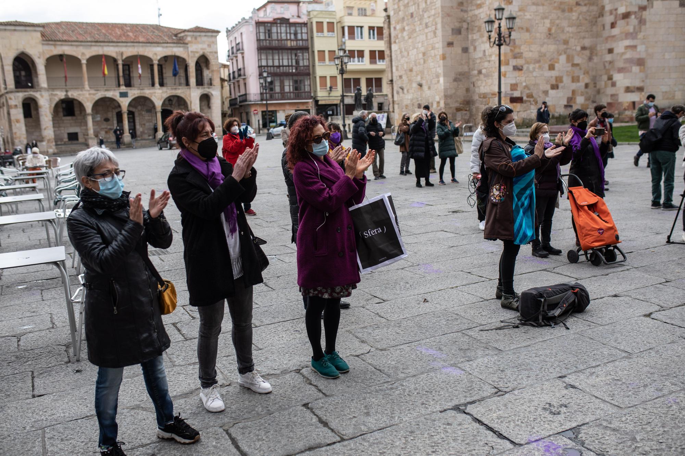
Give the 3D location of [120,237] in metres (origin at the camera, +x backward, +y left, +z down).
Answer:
(-2.60, 0.98, 0.04)

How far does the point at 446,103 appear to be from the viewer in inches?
1011

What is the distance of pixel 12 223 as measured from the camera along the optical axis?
5887mm

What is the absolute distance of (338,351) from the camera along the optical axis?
13.2 feet

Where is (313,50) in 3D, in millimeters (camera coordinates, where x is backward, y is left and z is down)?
(-60156, 2943, -18111)

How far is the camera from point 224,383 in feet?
11.8

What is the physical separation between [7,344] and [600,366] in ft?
13.7

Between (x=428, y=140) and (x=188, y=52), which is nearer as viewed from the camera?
(x=428, y=140)

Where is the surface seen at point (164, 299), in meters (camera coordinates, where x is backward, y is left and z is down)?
(-2.84, 0.86, 0.34)

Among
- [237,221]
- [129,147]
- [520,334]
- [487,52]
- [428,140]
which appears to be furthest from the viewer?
[129,147]

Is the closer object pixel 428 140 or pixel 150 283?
pixel 150 283

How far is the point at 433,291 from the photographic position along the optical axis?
17.5ft

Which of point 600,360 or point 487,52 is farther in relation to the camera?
point 487,52

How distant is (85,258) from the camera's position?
258cm

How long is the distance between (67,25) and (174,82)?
9.44m

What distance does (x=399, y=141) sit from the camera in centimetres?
1359

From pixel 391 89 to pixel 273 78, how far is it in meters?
30.4

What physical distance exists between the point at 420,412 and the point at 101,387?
5.21 feet

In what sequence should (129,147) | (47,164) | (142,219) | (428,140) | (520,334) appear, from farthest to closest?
(129,147) > (47,164) > (428,140) > (520,334) > (142,219)

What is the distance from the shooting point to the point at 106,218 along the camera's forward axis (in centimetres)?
269

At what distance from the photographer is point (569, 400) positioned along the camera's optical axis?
319 cm

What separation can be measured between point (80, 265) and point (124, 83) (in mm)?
48382

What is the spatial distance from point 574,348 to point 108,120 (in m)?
51.9
